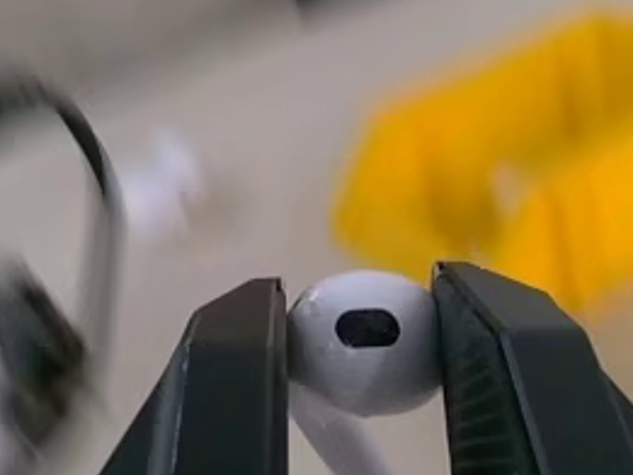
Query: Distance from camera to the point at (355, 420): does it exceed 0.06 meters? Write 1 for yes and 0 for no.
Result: 1
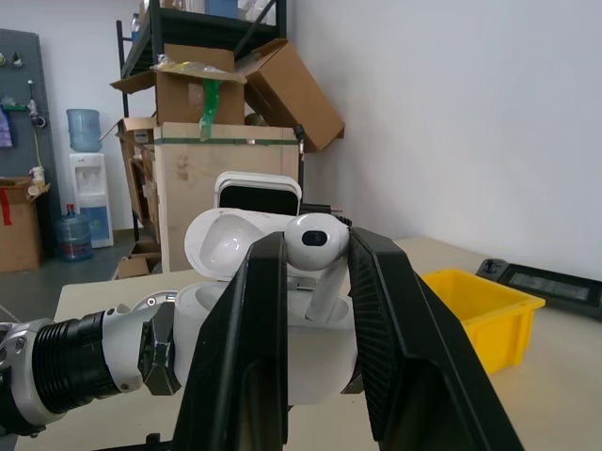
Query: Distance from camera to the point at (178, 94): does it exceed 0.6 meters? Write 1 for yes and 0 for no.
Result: 1
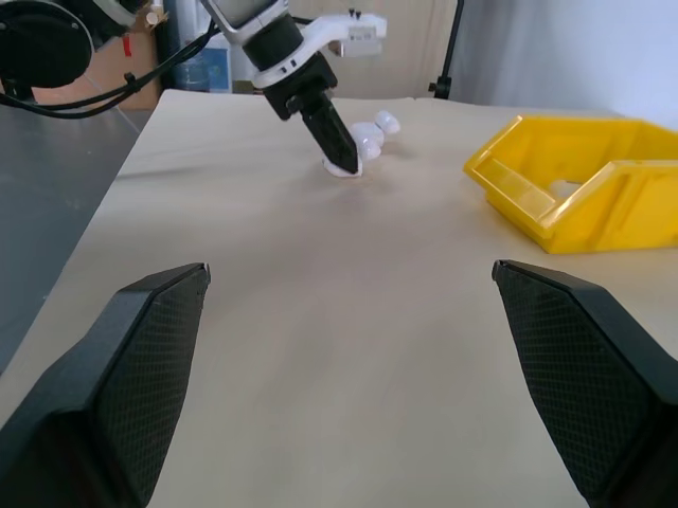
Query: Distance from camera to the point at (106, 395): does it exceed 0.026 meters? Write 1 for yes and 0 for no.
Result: 1
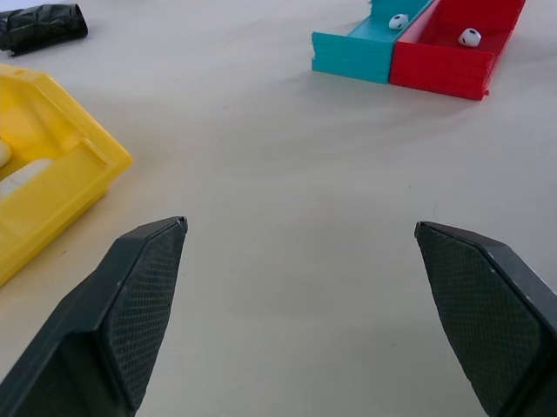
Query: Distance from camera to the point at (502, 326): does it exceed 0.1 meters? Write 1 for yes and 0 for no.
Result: 0
